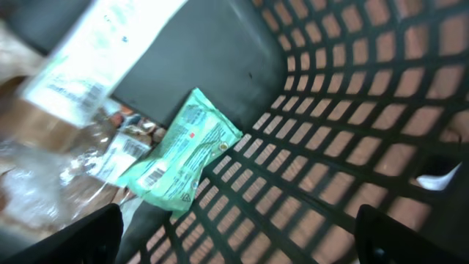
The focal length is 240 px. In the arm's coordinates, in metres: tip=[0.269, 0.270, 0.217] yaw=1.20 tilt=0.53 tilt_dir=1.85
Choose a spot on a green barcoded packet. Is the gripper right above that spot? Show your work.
Green barcoded packet: at (186, 149)
Where the gripper would land: (164, 142)
Error right in the picture ~ 0.022 m
Error up in the picture ~ -0.009 m
Picture right, in the arm's axes = (cos(yaw), sin(yaw)) = (cos(1.20), sin(1.20)) = (0.362, 0.932)
Picture up, in the arm's axes = (-sin(yaw), cos(yaw)) = (-0.932, 0.362)
Move = error right * picture right + error up * picture up = 0.022 * (0.362, 0.932) + (-0.009) * (-0.932, 0.362) = (0.016, 0.017) m
Target = tip + move = (0.269, 0.270) + (0.016, 0.017) = (0.285, 0.287) m
Length of the move = sqrt(0.016**2 + 0.017**2) = 0.023 m
Lined up (within 0.02 m)? 0.023 >= 0.02, so no
